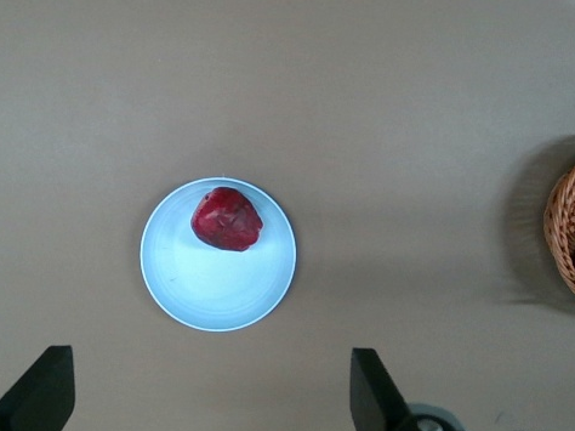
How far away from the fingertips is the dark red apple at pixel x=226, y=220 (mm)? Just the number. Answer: 375
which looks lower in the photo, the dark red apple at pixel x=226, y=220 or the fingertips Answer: the fingertips
